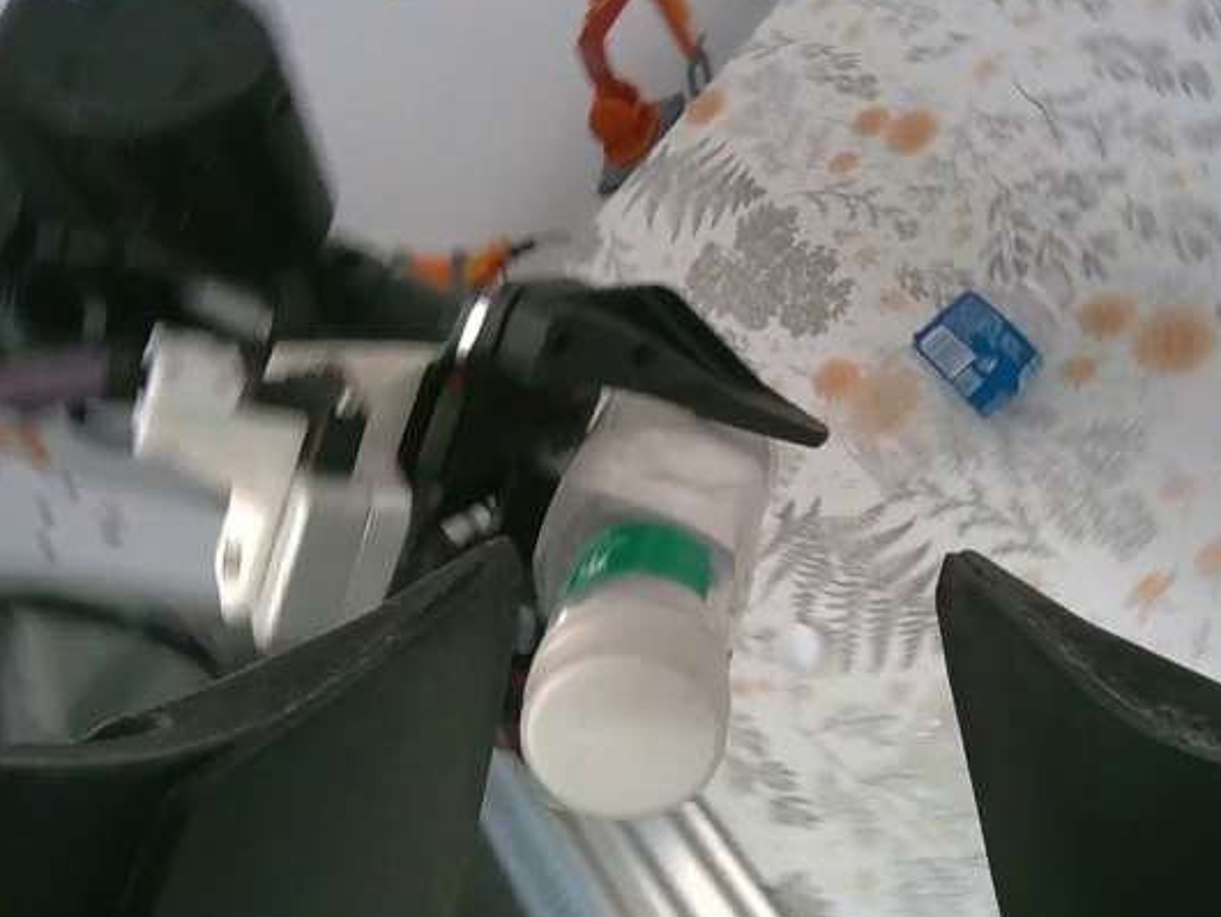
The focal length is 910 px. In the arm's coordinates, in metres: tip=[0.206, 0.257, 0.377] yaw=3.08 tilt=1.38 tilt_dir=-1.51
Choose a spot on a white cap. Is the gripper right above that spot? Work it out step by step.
White cap: pixel (623, 729)
Going straight down, the gripper lands at: (1145, 790)
Offset right in the picture ≈ -0.034 m
Offset up in the picture ≈ -0.021 m (as if seen from straight overhead; perspective puts the point's pixel above the landing spot)
Picture right, in the arm's axes = (cos(yaw), sin(yaw)) = (cos(3.08), sin(3.08)) = (-0.998, 0.062)
Picture up, in the arm's axes = (-sin(yaw), cos(yaw)) = (-0.062, -0.998)
Move = offset right × picture right + offset up × picture up = -0.034 × (-0.998, 0.062) + (-0.021) × (-0.062, -0.998) = (0.035, 0.019) m
New position = tip + move = (0.206, 0.257) + (0.035, 0.019) = (0.241, 0.276) m
Distance to move = √(0.035² + 0.019²) = 0.040 m
Lined up (within 0.02 m)? 0.040 ≥ 0.02, so no
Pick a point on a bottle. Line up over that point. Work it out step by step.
Bottle: pixel (653, 526)
Going straight down, the gripper lands at: (1145, 790)
Offset right in the picture ≈ -0.045 m
Offset up in the picture ≈ 0.029 m
Picture right, in the arm's axes = (cos(yaw), sin(yaw)) = (cos(3.08), sin(3.08)) = (-0.998, 0.062)
Picture up, in the arm's axes = (-sin(yaw), cos(yaw)) = (-0.062, -0.998)
Move = offset right × picture right + offset up × picture up = -0.045 × (-0.998, 0.062) + 0.029 × (-0.062, -0.998) = (0.043, -0.032) m
New position = tip + move = (0.206, 0.257) + (0.043, -0.032) = (0.249, 0.225) m
Distance to move = √(0.043² + (-0.032)²) = 0.054 m
Lined up already (within 0.02 m)? 0.054 ≥ 0.02, so no
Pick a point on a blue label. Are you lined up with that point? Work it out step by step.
Blue label: pixel (971, 342)
Going straight down, the gripper lands at: (1145, 790)
Offset right in the picture ≈ -0.037 m
Offset up in the picture ≈ 0.230 m
Picture right, in the arm's axes = (cos(yaw), sin(yaw)) = (cos(3.08), sin(3.08)) = (-0.998, 0.062)
Picture up, in the arm's axes = (-sin(yaw), cos(yaw)) = (-0.062, -0.998)
Move = offset right × picture right + offset up × picture up = -0.037 × (-0.998, 0.062) + 0.230 × (-0.062, -0.998) = (0.023, -0.232) m
New position = tip + move = (0.206, 0.257) + (0.023, -0.232) = (0.229, 0.025) m
Distance to move = √(0.023² + (-0.232)²) = 0.233 m
Lined up (within 0.02 m)? 0.233 ≥ 0.02, so no
